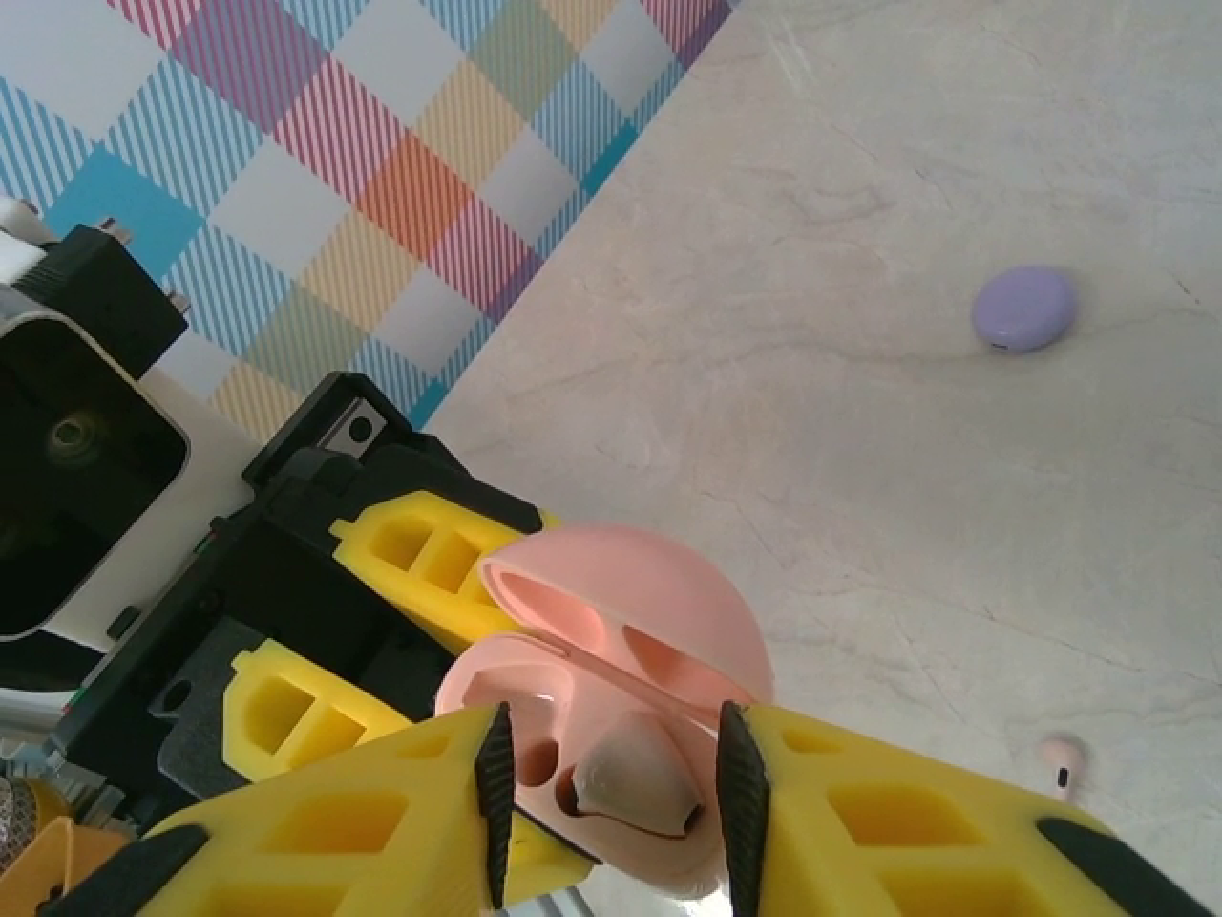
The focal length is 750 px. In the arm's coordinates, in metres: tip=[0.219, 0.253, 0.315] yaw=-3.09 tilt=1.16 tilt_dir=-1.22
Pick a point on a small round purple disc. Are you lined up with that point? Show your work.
Small round purple disc: at (1024, 310)
Where the gripper would land if lowered vertically: (644, 755)
Offset right in the image ≈ 0.081 m
Offset up in the image ≈ 0.269 m
Image right, in the arm's axes = (cos(yaw), sin(yaw)) = (cos(-3.09), sin(-3.09)) = (-0.999, -0.052)
Image up, in the arm's axes = (-sin(yaw), cos(yaw)) = (0.052, -0.999)
Move = offset right × image right + offset up × image up = 0.081 × (-0.999, -0.052) + 0.269 × (0.052, -0.999) = (-0.067, -0.273) m
Goal = tip + move = (0.219, 0.253) + (-0.067, -0.273) = (0.152, -0.020) m
Length of the move = √((-0.067)² + (-0.273)²) = 0.281 m
Lined up (within 0.02 m)? 0.281 ≥ 0.02, so no
